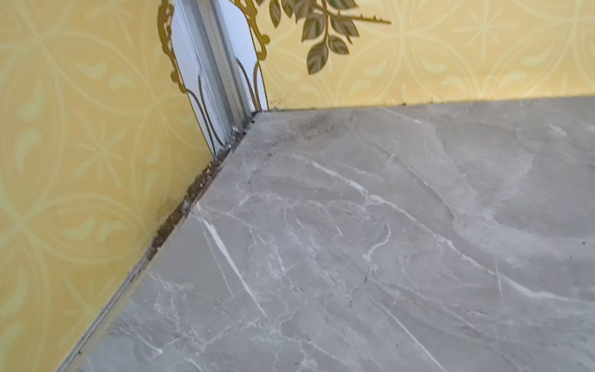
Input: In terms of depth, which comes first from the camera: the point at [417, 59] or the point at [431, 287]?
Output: the point at [431, 287]
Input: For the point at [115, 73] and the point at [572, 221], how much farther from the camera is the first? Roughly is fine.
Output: 141 millimeters
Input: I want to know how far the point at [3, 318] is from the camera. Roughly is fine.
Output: 310 millimeters
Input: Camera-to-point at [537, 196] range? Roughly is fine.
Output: 304 millimeters
